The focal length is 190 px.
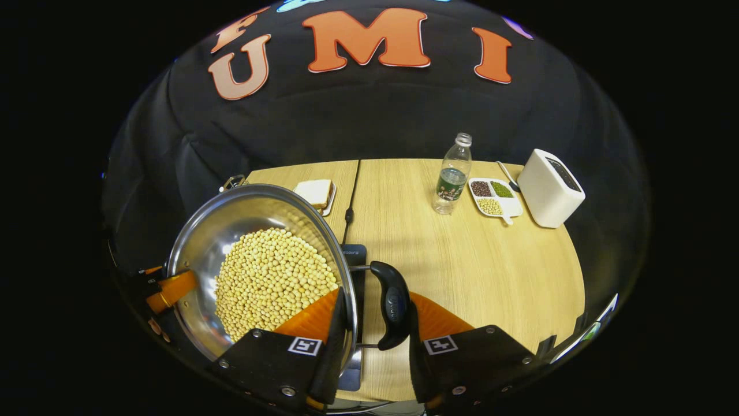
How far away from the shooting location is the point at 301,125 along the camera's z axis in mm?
501

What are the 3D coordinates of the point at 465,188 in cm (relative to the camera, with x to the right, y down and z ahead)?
(25.1, -7.4, 44.1)

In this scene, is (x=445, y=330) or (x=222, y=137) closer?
(x=445, y=330)

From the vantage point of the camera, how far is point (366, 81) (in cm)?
38.8

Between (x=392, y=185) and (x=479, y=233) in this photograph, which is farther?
(x=392, y=185)

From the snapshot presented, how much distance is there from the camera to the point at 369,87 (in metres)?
0.403

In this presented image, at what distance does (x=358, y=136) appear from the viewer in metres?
0.531

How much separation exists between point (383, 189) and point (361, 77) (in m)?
0.368

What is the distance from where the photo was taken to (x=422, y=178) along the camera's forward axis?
0.477 m

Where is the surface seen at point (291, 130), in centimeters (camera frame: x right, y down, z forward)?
(-25.6, -30.4, 50.8)

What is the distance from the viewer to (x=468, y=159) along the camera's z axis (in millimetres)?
282

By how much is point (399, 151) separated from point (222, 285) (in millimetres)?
602

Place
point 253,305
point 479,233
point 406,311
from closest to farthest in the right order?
point 406,311 → point 253,305 → point 479,233

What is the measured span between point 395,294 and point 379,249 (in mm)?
246

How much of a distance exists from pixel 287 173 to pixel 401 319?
586 millimetres

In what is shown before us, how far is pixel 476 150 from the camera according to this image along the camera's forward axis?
53.9cm

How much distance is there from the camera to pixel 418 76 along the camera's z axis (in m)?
0.360

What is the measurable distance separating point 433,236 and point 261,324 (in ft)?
1.145

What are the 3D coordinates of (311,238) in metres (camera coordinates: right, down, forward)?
(-0.063, 0.031, 0.190)

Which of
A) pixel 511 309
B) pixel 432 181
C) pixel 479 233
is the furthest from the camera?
pixel 432 181

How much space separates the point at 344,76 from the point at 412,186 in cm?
40.3

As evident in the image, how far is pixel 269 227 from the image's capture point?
21.6 centimetres
